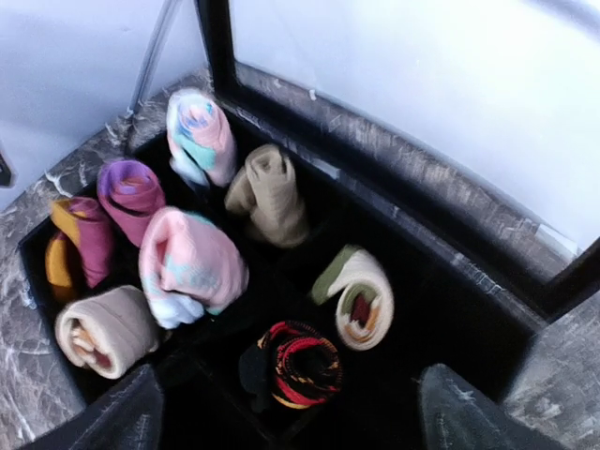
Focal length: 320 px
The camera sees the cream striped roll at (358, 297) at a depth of 17 centimetres.
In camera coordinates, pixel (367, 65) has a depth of 34 centimetres.
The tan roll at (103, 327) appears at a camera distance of 17 centimetres.
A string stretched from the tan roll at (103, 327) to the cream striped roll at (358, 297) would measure 16 centimetres.
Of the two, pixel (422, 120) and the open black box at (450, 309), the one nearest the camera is the open black box at (450, 309).
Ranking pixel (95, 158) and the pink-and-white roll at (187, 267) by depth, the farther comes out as pixel (95, 158).
